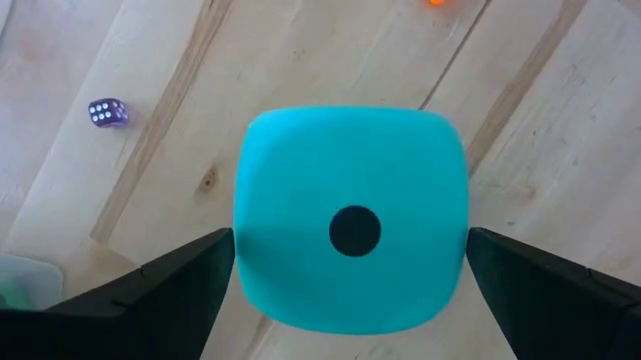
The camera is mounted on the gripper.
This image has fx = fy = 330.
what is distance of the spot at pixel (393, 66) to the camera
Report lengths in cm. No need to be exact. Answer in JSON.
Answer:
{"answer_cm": 18}
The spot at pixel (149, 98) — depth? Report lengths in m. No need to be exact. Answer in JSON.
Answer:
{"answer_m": 0.18}
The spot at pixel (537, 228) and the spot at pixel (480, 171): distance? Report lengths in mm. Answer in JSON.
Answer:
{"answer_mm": 47}
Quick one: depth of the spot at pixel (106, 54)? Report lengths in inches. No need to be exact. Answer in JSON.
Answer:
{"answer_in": 7}
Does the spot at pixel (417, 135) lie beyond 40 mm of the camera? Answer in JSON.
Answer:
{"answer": true}
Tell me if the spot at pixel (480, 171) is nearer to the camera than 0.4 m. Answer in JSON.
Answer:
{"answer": true}
